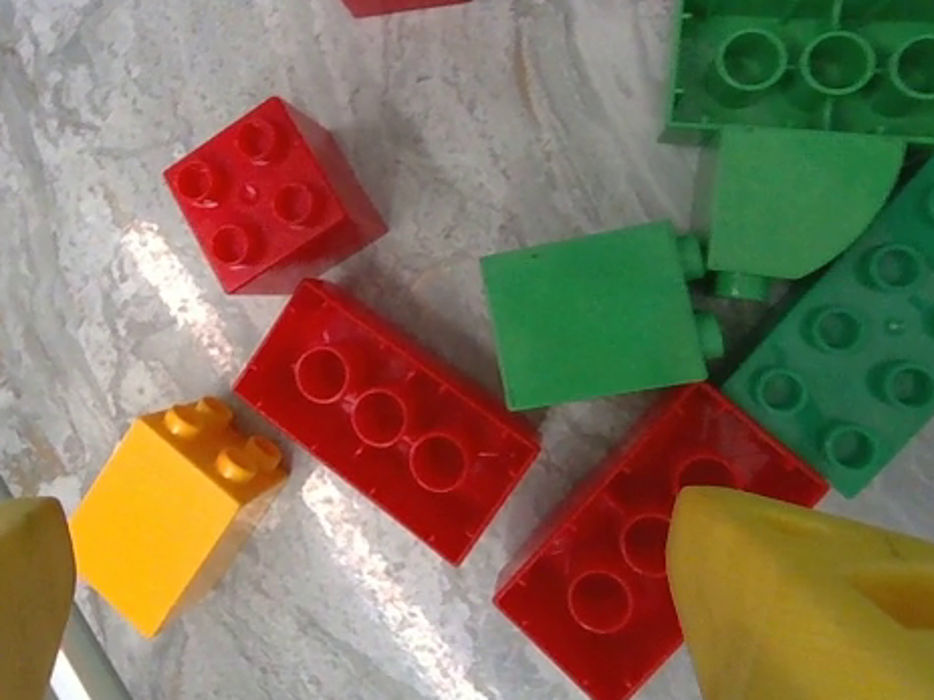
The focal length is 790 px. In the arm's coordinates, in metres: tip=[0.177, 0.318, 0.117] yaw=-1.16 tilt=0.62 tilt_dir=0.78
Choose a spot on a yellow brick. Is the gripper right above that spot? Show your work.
Yellow brick: at (182, 491)
Spot straight below the gripper: (462, 445)
Error right in the image ≈ -0.061 m
Error up in the image ≈ -0.009 m
Image right, in the arm's axes = (cos(yaw), sin(yaw)) = (cos(-1.16), sin(-1.16)) = (0.399, -0.917)
Image up, in the arm's axes = (-sin(yaw), cos(yaw)) = (0.917, 0.399)
Move = error right × image right + error up × image up = -0.061 × (0.399, -0.917) + (-0.009) × (0.917, 0.399) = (-0.033, 0.052) m
Goal = tip + move = (0.177, 0.318) + (-0.033, 0.052) = (0.144, 0.370) m
Length of the move = √((-0.033)² + 0.052²) = 0.062 m
Lined up (within 0.02 m)? 0.062 ≥ 0.02, so no
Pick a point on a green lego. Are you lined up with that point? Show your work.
Green lego: at (594, 319)
Spot straight below the gripper: (462, 445)
Error right in the image ≈ 0.029 m
Error up in the image ≈ 0.026 m
Image right, in the arm's axes = (cos(yaw), sin(yaw)) = (cos(-1.16), sin(-1.16)) = (0.399, -0.917)
Image up, in the arm's axes = (-sin(yaw), cos(yaw)) = (0.917, 0.399)
Move = error right × image right + error up × image up = 0.029 × (0.399, -0.917) + 0.026 × (0.917, 0.399) = (0.035, -0.016) m
Goal = tip + move = (0.177, 0.318) + (0.035, -0.016) = (0.212, 0.302) m
Length of the move = √(0.035² + (-0.016)²) = 0.038 m
Lined up (within 0.02 m)? 0.038 ≥ 0.02, so no
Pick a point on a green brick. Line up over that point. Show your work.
Green brick: at (846, 57)
Spot straight below the gripper: (462, 445)
Error right in the image ≈ 0.081 m
Error up in the image ≈ 0.078 m
Image right, in the arm's axes = (cos(yaw), sin(yaw)) = (cos(-1.16), sin(-1.16)) = (0.399, -0.917)
Image up, in the arm's axes = (-sin(yaw), cos(yaw)) = (0.917, 0.399)
Move = error right × image right + error up × image up = 0.081 × (0.399, -0.917) + 0.078 × (0.917, 0.399) = (0.104, -0.043) m
Goal = tip + move = (0.177, 0.318) + (0.104, -0.043) = (0.281, 0.275) m
Length of the move = √(0.104² + (-0.043)²) = 0.113 m
Lined up before moving (within 0.02 m)? 0.113 ≥ 0.02, so no
